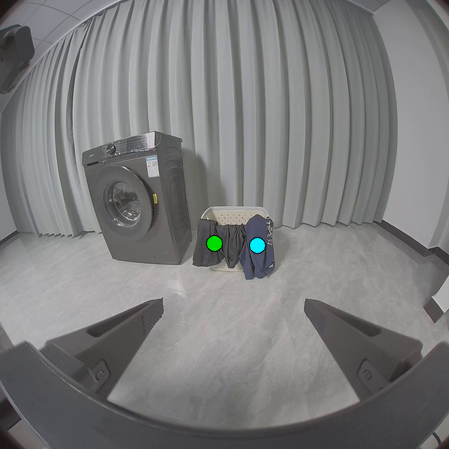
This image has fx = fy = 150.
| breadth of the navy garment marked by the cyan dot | 15.9 cm |
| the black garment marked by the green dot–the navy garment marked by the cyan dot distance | 22.4 cm |
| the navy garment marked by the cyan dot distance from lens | 77.1 cm |
